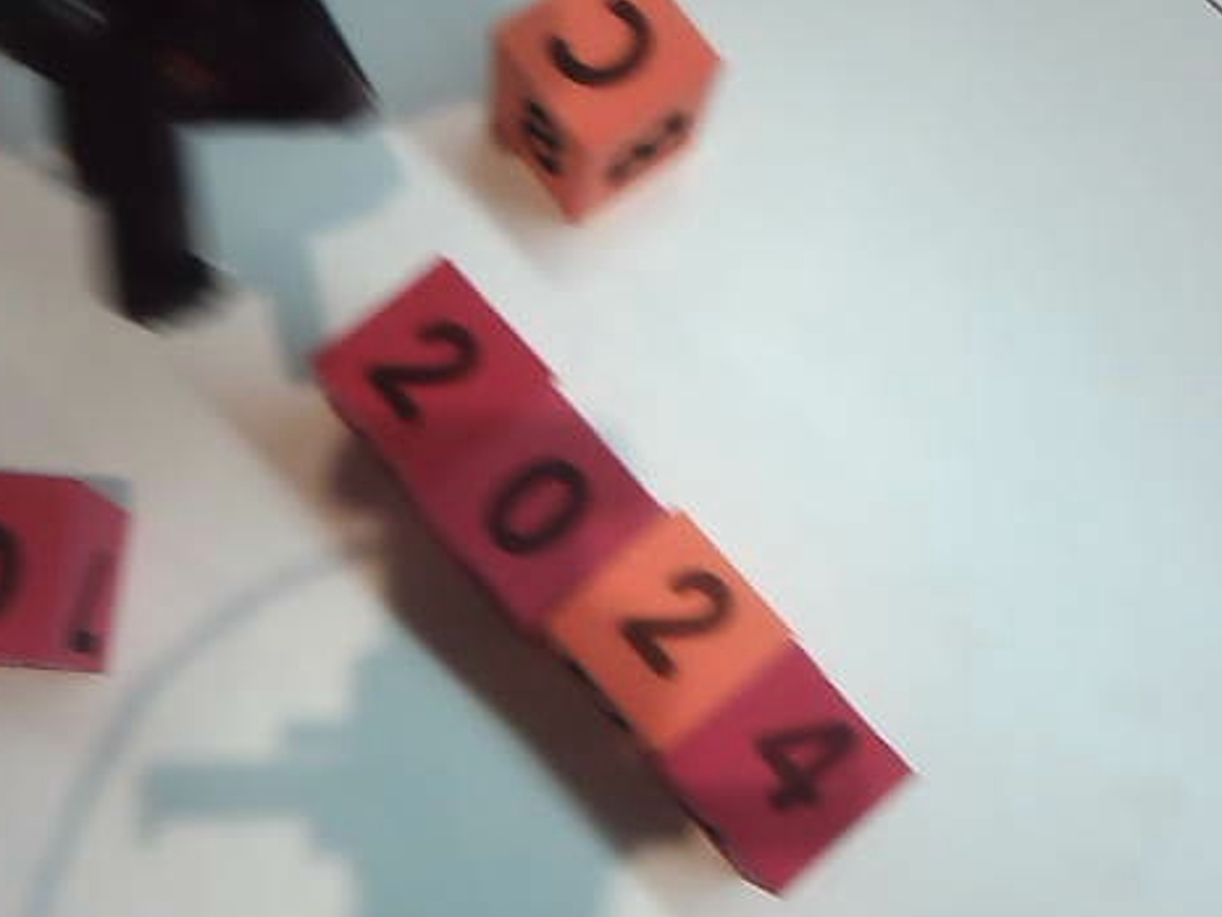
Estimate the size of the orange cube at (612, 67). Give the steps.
Physical size: about 7.0 cm
Opposite edges: (510, 148), (682, 14)
Size in pixels = sqrt((682 - 510)^2 + (148 - 14)^2) = 218 px
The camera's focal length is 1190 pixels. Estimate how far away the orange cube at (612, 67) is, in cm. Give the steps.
Distance from the camera = focal length * physical size / size in pixels = 1190 * 7.0 / 218 = 38.2 cm
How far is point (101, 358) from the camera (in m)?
0.384
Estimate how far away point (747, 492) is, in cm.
39.1
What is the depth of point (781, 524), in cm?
39.0
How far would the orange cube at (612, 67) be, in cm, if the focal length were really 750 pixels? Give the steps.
Distance from the camera = focal length * physical size / size in pixels = 750 * 7.0 / 218 = 24.1 cm
